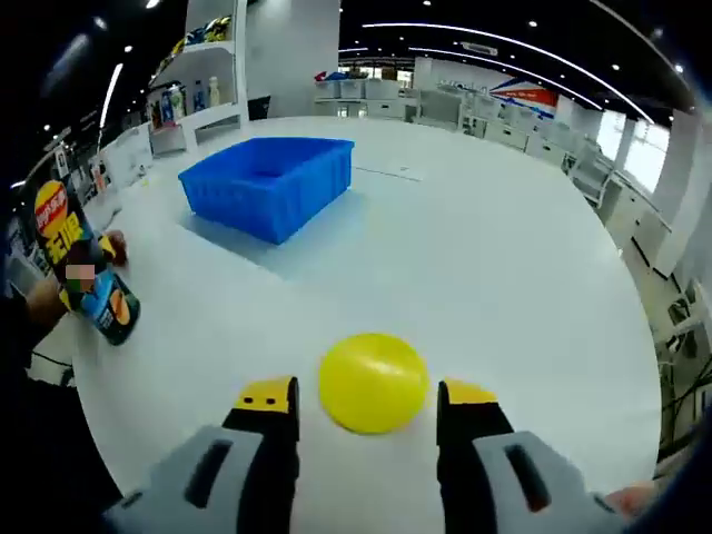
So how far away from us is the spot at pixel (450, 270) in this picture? The spot at pixel (450, 270) sits about 218 millimeters away.
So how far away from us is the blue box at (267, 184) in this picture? The blue box at (267, 184) sits about 189 millimeters away.
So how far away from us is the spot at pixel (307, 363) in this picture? The spot at pixel (307, 363) sits about 150 millimeters away.
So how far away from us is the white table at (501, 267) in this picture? The white table at (501, 267) sits about 222 millimeters away.
